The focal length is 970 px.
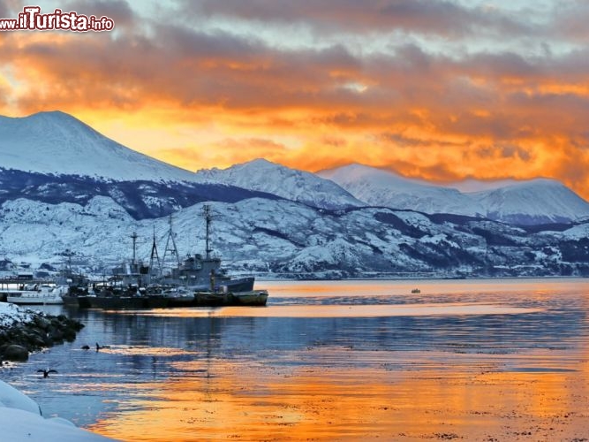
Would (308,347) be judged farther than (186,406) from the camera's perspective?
Yes

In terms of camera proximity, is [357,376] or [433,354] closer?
[357,376]

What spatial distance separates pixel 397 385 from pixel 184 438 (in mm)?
15229

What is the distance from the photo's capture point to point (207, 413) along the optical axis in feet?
122

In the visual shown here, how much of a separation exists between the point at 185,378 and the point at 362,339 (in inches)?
1183

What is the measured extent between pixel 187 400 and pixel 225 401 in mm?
1666

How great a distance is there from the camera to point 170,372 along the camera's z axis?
2049 inches

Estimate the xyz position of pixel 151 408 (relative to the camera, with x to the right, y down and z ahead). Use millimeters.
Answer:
(-5663, 7430, 38263)

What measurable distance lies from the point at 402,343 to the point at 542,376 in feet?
80.1

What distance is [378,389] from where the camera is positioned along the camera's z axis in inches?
1711

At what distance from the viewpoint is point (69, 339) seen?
78979mm

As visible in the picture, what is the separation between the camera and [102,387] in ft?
148

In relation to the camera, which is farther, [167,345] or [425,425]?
[167,345]

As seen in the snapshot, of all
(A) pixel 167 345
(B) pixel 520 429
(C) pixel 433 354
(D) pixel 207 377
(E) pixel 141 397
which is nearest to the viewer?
(B) pixel 520 429

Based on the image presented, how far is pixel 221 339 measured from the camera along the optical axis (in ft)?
262

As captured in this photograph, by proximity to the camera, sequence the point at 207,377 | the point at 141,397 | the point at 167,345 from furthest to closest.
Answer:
1. the point at 167,345
2. the point at 207,377
3. the point at 141,397

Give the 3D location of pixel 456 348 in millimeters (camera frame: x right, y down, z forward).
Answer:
(11088, 8710, 65912)

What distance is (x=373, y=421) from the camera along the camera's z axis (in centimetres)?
3502

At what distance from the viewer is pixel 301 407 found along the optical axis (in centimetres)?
3875

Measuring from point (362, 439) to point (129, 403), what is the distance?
40.2 feet

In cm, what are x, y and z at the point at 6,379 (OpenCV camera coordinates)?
(-1394, 768, 4681)

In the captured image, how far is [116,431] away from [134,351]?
34551mm

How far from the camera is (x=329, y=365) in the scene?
55.2 metres
